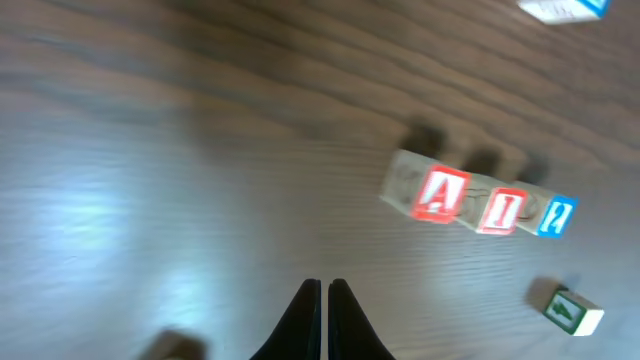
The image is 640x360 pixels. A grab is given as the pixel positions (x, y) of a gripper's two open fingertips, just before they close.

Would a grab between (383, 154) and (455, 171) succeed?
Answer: Yes

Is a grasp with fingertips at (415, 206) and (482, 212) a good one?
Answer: No

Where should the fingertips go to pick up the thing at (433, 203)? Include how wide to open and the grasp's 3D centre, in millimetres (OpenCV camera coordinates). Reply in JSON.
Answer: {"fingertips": [[393, 239], [438, 117]], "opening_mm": 76, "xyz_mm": [54, 1, 189]}

